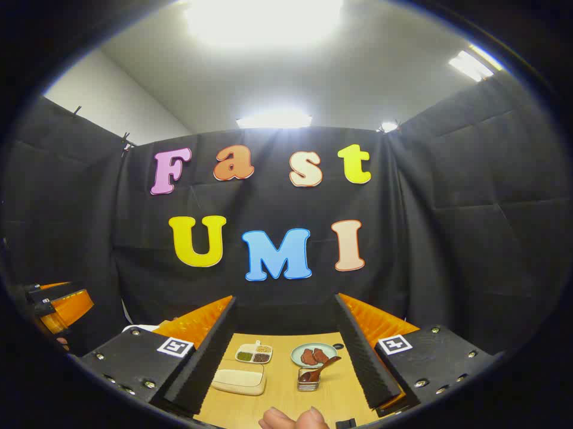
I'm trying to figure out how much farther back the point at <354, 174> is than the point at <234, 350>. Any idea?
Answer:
About 0.400 m
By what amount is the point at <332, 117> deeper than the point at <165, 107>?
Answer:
About 0.749 m
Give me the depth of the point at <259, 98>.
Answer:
About 2.094 m
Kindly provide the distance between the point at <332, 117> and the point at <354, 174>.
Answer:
About 2.136 m
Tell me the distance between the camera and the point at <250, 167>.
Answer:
About 0.985 m
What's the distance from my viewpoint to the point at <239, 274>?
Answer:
About 0.914 m
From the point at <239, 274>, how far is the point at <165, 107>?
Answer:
About 2.616 m
